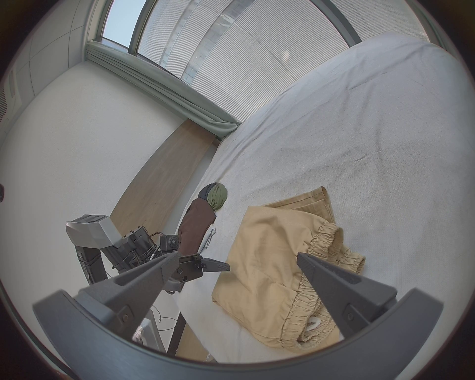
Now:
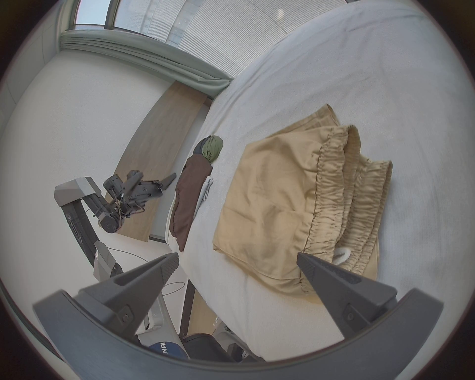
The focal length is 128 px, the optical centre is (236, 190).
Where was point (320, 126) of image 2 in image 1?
[313, 211]
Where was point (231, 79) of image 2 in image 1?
[239, 124]
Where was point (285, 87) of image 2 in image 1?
[287, 152]
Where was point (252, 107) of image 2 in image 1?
[256, 164]
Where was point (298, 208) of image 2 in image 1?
[286, 284]
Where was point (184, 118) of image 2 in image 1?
[192, 156]
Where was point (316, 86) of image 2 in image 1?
[315, 159]
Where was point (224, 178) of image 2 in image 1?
[226, 232]
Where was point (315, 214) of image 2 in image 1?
[298, 291]
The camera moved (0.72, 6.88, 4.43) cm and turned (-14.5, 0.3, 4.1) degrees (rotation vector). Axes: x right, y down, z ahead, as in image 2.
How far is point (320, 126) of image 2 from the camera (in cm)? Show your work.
In image 1: (313, 211)
Lens distortion: too large to triangulate
Estimated depth: about 16.7 cm
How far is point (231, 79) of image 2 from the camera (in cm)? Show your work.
In image 1: (239, 124)
Lens distortion: too large to triangulate
Estimated depth: about 98.1 cm
